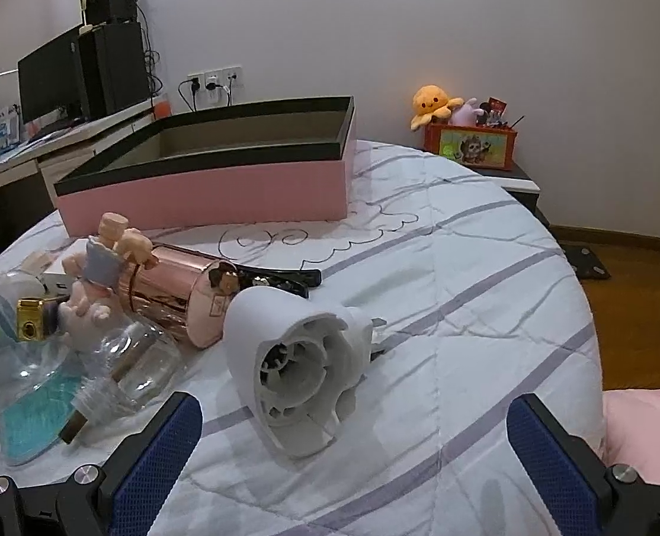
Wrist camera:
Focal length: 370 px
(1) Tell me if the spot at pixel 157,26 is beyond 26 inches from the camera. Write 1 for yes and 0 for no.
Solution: 1
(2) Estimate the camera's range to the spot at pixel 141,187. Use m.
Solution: Roughly 0.262 meters.
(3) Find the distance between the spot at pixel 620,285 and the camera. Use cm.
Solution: Roughly 120.8 centimeters.
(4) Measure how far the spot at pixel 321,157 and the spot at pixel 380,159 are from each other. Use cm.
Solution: Roughly 14.7 centimeters.
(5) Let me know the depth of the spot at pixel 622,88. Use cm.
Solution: Roughly 106.1 centimeters.
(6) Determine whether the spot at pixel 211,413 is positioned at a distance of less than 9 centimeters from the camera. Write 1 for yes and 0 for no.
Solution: 0
